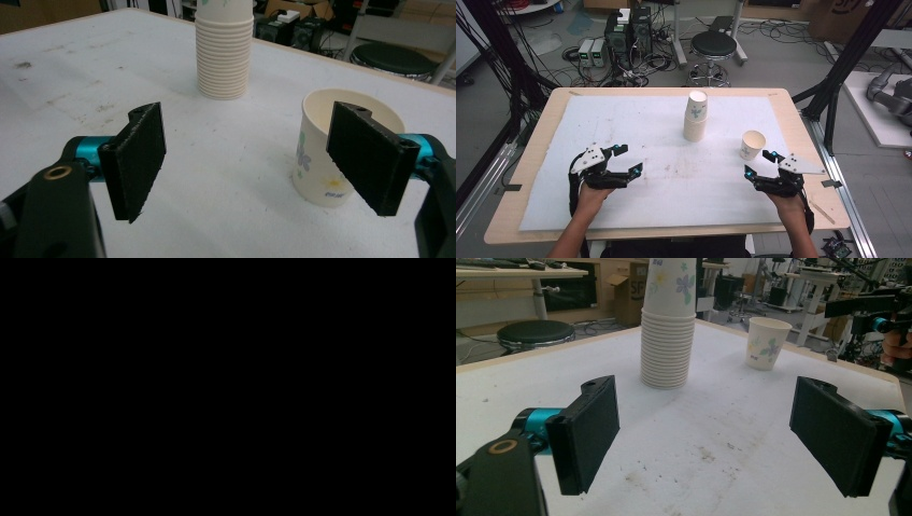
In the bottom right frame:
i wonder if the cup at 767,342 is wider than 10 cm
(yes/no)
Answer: No.
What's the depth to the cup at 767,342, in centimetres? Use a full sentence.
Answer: The cup at 767,342 sits 39.4 cm from the camera.
